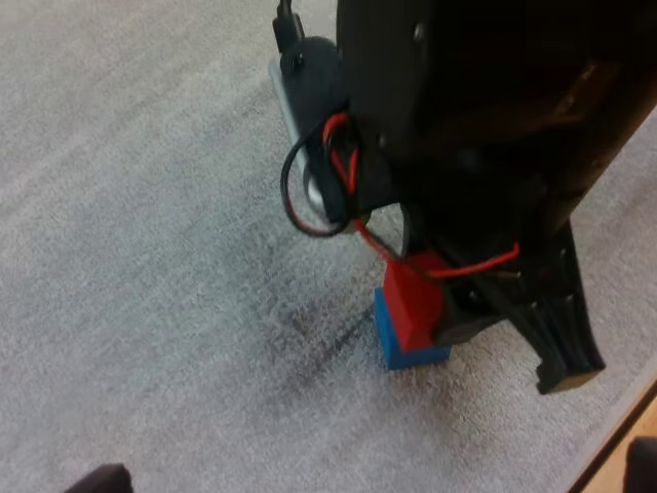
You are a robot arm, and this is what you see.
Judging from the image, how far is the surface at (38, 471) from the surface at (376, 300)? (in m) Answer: 0.228
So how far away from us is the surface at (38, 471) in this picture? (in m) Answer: 0.374
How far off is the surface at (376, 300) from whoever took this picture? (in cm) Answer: 40.5
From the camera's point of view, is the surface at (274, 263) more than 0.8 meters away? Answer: no
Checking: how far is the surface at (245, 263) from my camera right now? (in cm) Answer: 44.3
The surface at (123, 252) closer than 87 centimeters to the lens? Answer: yes
